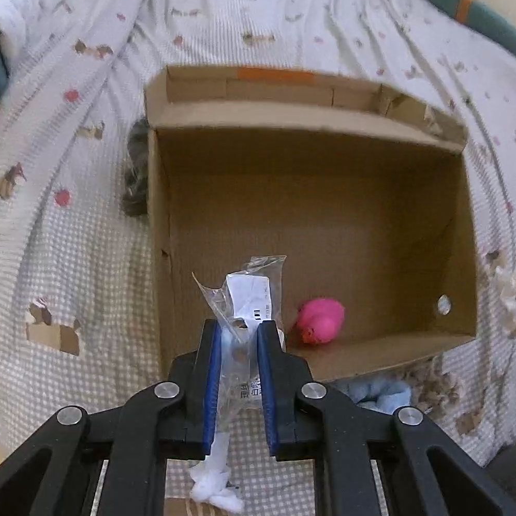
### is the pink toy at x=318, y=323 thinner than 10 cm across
yep

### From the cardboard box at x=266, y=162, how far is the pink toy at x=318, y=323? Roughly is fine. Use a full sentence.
The distance of the cardboard box at x=266, y=162 from the pink toy at x=318, y=323 is about 16 cm.

